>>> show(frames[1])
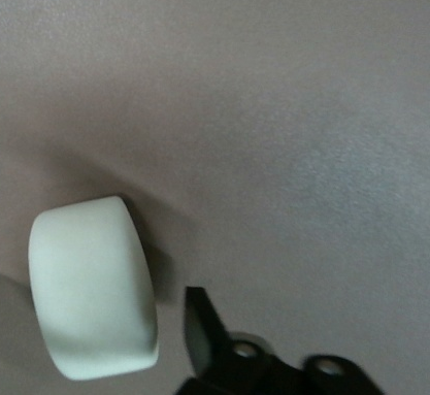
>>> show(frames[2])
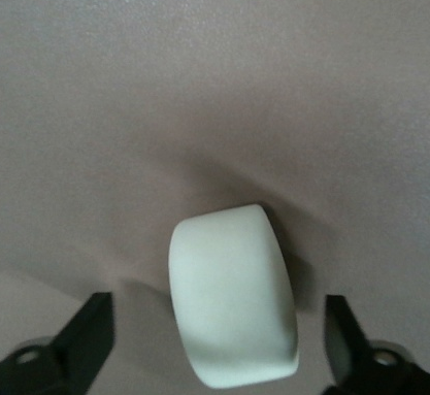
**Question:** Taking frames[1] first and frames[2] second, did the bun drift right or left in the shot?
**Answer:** right

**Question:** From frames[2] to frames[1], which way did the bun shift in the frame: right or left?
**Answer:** left

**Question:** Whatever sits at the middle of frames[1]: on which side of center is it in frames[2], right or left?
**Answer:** right

